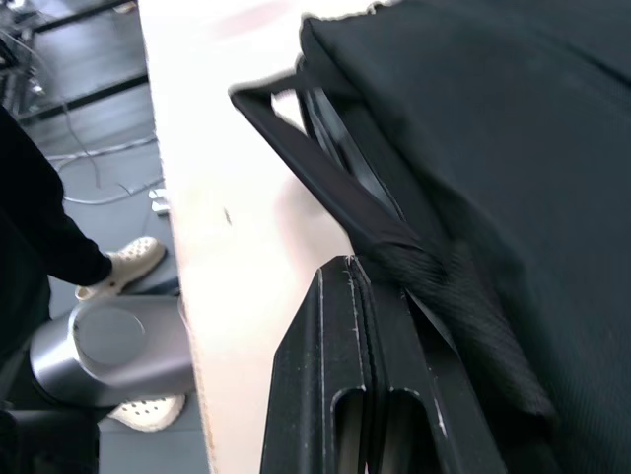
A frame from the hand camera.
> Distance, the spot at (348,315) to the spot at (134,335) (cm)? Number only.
33.1
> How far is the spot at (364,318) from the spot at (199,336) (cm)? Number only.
12.4
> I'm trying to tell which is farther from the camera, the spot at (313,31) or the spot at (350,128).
spot at (313,31)
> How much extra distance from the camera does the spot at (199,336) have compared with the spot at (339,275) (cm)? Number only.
9.6
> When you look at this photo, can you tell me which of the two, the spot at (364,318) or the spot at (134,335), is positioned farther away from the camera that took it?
spot at (134,335)
